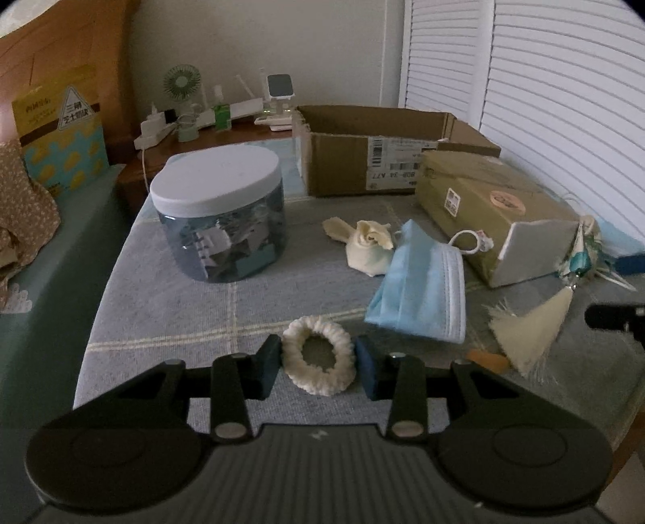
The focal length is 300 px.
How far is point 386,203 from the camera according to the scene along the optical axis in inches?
11.42

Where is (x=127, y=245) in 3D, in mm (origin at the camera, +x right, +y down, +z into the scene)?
(-184, -24, 246)

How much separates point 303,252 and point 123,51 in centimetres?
82.7

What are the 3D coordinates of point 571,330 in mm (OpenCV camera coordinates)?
(192, 45, 164)

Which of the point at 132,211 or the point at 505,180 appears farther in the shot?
the point at 132,211

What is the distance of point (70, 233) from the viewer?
41.7 centimetres

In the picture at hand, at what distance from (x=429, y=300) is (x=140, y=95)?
3.368 feet

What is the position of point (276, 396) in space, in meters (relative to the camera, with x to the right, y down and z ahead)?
(-0.022, 0.065, 0.145)

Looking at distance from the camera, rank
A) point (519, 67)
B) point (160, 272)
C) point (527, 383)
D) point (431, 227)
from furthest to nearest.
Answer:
point (519, 67) → point (431, 227) → point (160, 272) → point (527, 383)

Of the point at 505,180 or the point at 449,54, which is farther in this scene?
the point at 449,54

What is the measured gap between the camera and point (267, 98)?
743 mm

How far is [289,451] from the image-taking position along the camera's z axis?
0.052 m

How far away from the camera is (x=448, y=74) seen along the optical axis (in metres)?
0.596

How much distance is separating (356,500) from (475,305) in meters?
0.181

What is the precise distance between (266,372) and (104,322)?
0.156 metres

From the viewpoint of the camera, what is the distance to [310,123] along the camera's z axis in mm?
359

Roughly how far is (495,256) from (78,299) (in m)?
0.590

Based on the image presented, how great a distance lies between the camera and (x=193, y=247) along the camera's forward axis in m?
0.189

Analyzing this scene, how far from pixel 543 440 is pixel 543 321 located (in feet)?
0.517

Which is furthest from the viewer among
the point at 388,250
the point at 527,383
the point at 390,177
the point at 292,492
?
the point at 390,177

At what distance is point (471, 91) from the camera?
19.30 inches

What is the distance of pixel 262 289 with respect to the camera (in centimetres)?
20.6

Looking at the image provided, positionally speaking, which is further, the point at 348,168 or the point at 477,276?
the point at 348,168
